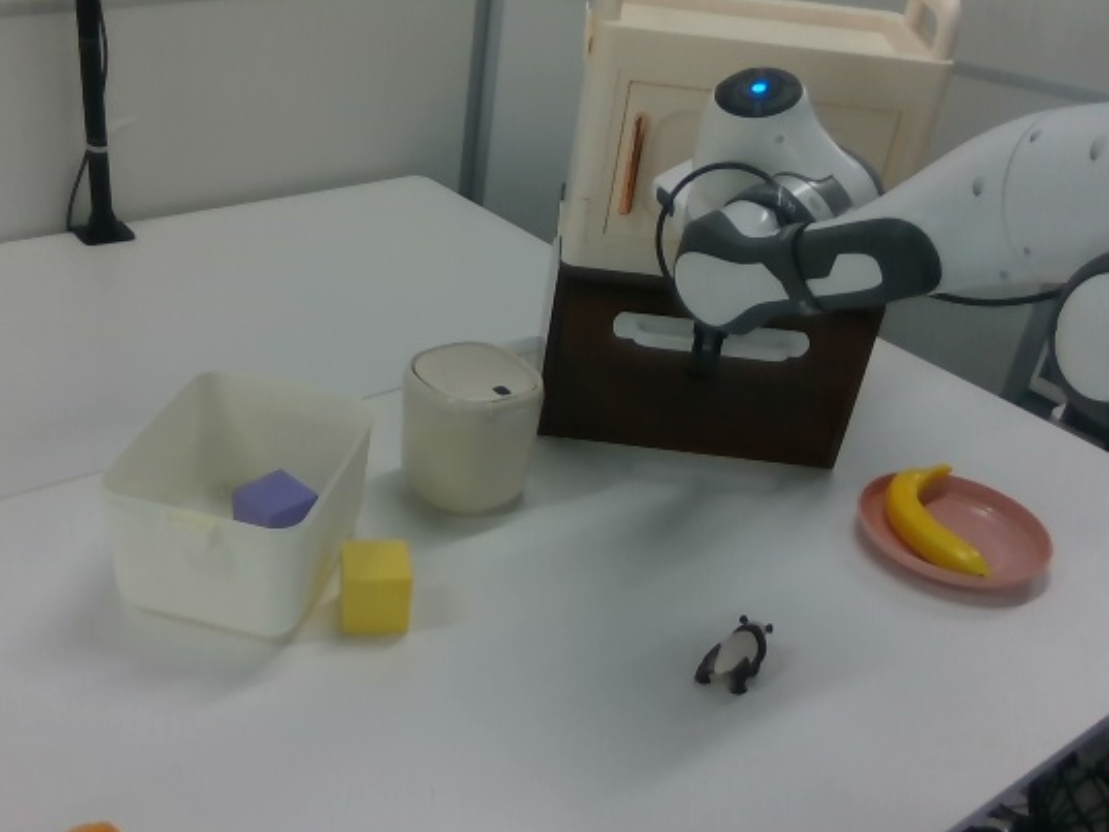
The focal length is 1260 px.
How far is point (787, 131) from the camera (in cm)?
99.5
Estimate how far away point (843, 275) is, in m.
0.879
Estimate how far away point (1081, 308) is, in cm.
66.9
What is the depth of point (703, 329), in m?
1.250
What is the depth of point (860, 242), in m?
0.855
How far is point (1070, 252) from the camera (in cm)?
75.4
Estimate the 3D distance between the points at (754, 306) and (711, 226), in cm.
7.3
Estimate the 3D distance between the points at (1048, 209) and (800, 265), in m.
0.187
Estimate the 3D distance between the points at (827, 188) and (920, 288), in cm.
18.0
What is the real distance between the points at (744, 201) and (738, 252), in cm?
6.8
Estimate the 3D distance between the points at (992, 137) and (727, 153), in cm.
25.4
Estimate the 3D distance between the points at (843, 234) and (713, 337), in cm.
34.3
